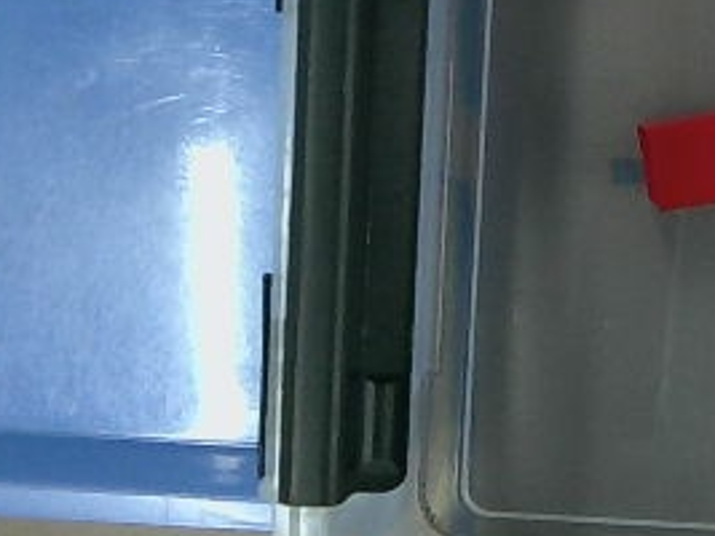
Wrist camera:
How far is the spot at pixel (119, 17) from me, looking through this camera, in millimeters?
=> 482 mm.
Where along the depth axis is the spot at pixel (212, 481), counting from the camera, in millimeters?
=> 497 mm.
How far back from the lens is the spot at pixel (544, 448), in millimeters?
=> 489 mm.
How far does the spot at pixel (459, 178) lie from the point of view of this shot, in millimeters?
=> 472 mm.
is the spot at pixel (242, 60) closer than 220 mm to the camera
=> No.
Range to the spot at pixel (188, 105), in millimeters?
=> 486 mm.
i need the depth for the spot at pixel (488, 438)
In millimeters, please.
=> 491 mm.
